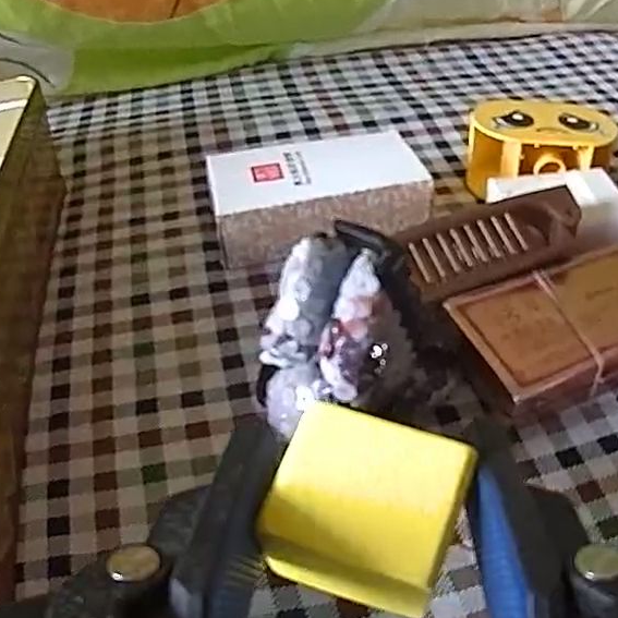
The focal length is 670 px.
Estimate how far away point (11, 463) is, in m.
0.159
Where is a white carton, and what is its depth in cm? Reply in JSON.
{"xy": [314, 195], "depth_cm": 22.8}
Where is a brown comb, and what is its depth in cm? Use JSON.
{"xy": [493, 239], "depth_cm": 20.8}
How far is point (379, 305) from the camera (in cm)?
13.3
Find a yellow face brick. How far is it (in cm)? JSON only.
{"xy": [542, 146], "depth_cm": 25.5}
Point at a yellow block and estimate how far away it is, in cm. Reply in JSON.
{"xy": [363, 506], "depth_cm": 9.7}
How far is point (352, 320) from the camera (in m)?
0.132
